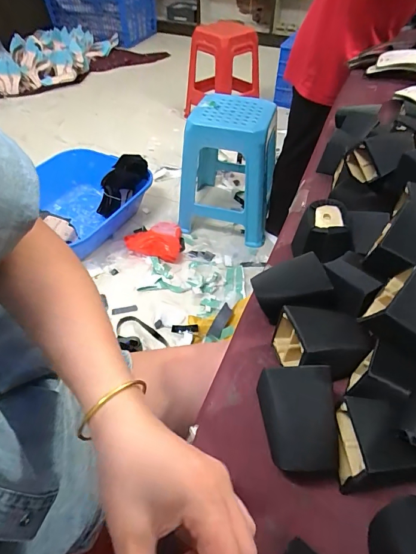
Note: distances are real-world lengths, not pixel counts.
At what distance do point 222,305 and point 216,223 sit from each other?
45.8 cm

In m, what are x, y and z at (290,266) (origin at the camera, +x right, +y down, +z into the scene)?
(0.090, -0.012, 0.393)

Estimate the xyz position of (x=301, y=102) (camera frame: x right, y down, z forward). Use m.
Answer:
(0.289, -0.538, 1.092)

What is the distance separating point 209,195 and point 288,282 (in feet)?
4.610

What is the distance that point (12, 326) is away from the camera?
14.93 inches

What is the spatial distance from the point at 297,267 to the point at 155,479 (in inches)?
9.86

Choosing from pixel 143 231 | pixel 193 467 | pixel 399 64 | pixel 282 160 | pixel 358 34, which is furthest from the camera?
pixel 143 231

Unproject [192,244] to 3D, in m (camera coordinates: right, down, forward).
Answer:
(-0.065, -0.136, 1.485)

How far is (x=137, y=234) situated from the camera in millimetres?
1484

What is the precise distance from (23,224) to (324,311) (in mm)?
271

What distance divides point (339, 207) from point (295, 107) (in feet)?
2.767

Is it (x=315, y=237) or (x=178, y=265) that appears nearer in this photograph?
(x=315, y=237)

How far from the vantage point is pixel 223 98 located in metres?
1.340

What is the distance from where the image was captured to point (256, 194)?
1404mm

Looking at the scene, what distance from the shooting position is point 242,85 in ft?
7.007

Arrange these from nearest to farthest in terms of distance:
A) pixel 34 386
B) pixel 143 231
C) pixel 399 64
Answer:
pixel 34 386 → pixel 399 64 → pixel 143 231

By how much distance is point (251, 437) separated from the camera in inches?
12.51

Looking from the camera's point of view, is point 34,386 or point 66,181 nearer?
point 34,386

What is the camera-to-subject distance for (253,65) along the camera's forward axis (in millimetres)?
1920

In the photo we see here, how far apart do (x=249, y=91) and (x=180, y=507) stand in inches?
91.42

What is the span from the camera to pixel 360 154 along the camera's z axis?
475mm

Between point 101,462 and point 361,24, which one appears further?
point 361,24

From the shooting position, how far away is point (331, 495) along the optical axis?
290 mm
